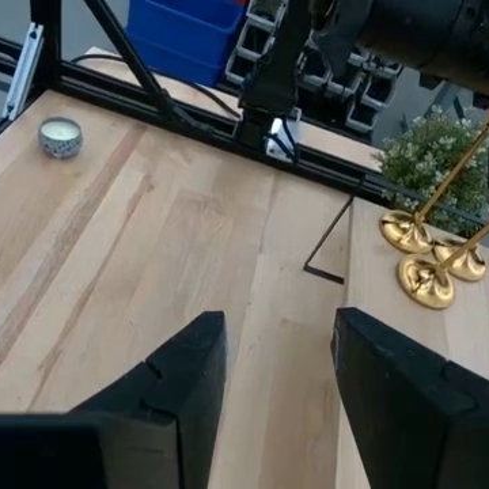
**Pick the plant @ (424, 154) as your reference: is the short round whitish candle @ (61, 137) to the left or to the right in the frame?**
Left.

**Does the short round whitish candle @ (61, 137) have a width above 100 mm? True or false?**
False.

